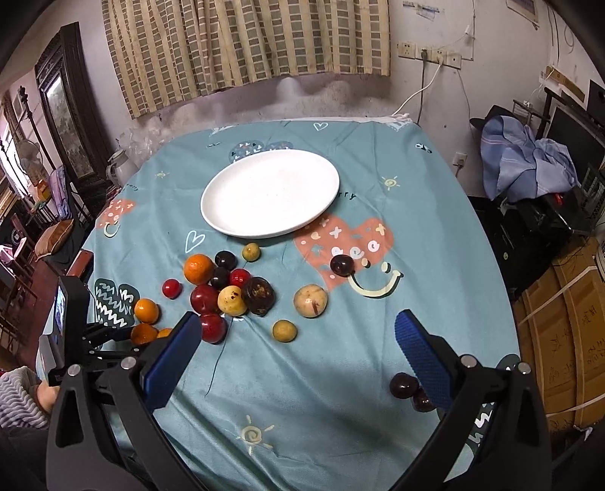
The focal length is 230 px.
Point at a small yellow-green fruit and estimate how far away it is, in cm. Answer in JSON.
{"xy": [284, 331], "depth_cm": 25.1}
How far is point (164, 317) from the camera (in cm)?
29.6
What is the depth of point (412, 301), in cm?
26.4
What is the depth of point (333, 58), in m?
0.708
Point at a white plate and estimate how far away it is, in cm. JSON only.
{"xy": [227, 195], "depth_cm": 44.8}
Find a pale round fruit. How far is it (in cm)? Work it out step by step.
Location: (311, 301)
Endpoints: (298, 313), (323, 288)
Size in pixels = √((323 − 298)² + (313 − 288)²) = 35 px
Physical size ≈ 4.2 cm
Depth = focal length × physical size ÷ size in pixels = 230 × 4.2 ÷ 35 = 27.6 cm
